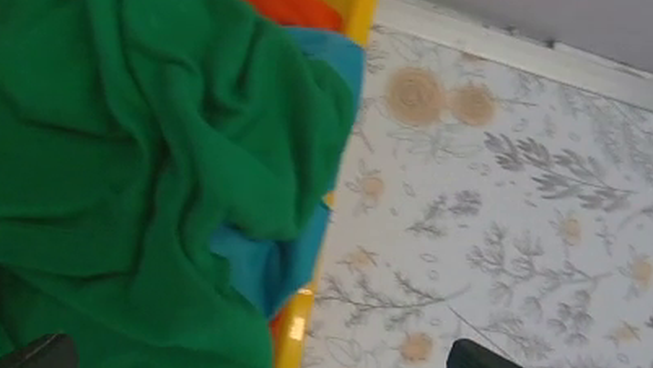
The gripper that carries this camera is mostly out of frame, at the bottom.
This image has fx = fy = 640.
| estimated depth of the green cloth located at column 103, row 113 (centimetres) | 27 |
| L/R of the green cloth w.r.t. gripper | left |
